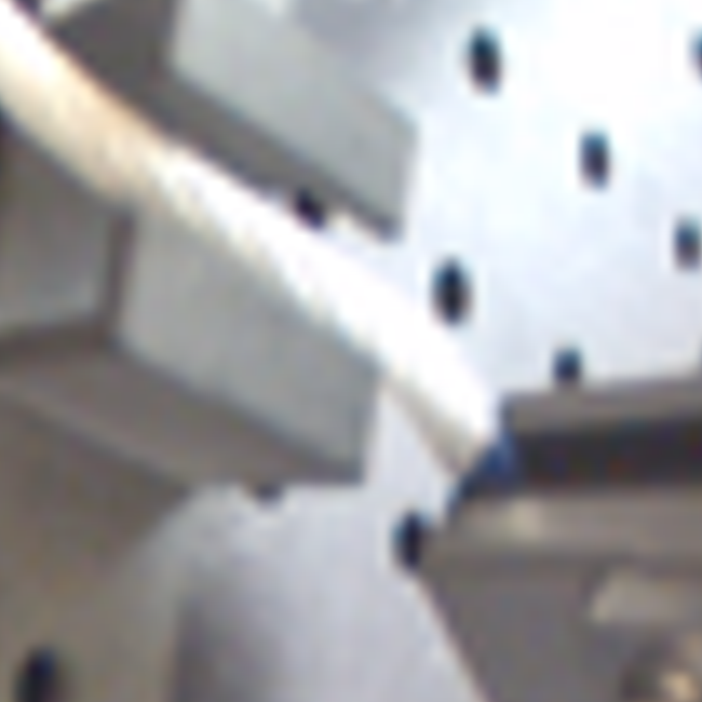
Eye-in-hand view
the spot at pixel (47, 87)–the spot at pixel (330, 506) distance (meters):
0.059
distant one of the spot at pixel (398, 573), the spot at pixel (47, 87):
spot at pixel (398, 573)
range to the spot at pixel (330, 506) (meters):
0.167
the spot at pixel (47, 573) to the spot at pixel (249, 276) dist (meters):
0.031
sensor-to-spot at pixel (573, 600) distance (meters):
0.122
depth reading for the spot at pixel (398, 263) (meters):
0.175
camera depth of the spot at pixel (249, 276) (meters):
0.128
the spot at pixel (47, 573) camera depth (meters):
0.136
